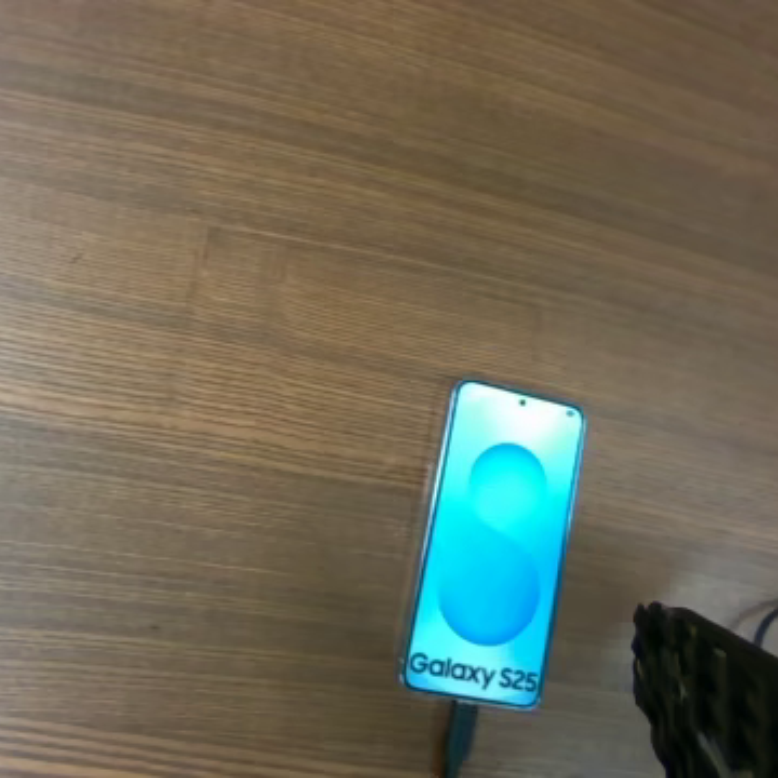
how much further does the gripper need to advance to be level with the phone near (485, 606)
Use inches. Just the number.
7.0
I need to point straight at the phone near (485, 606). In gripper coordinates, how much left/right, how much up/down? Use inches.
right by 2.9, down by 6.4
